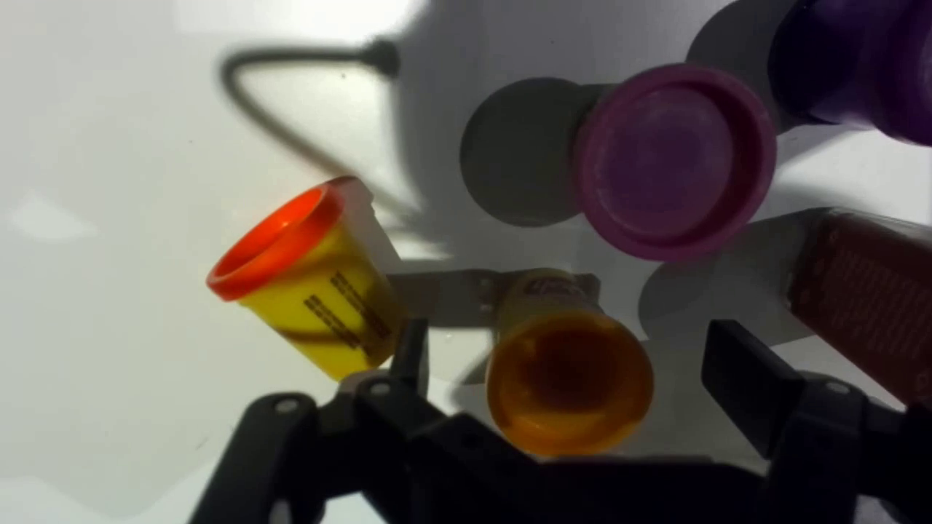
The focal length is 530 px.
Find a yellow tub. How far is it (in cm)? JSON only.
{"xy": [313, 291], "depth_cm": 16.7}
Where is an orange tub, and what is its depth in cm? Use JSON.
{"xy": [567, 375], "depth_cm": 16.8}
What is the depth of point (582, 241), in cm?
20.5
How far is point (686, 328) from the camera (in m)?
0.22
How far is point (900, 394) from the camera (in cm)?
15.0
